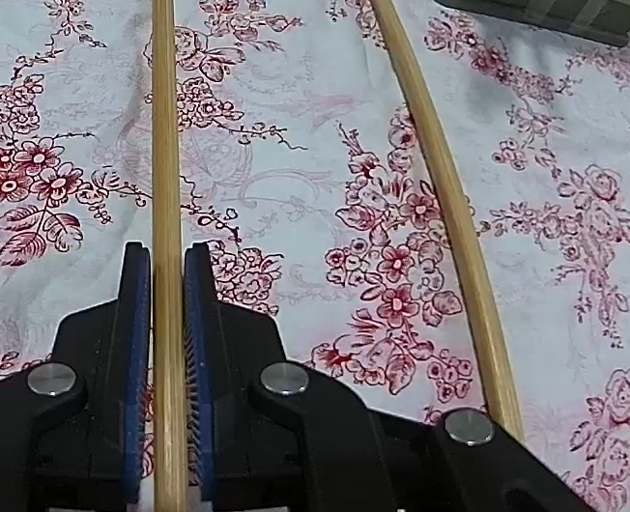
Check whether the distance from the camera to point 441,330 is below 10 inches. Return a boolean.
=> true
Quick one: depth of point 187,504?
=> The camera is 5 inches from point 187,504.
Verify: point 525,244 has smaller depth from the camera than point 37,442. Return a boolean.
=> false
Distance of point 37,442 relative to point 525,244?
=> The distance is about 6 inches.
Point 238,369 nearer to the lens than point 598,386? Return a boolean.
=> true
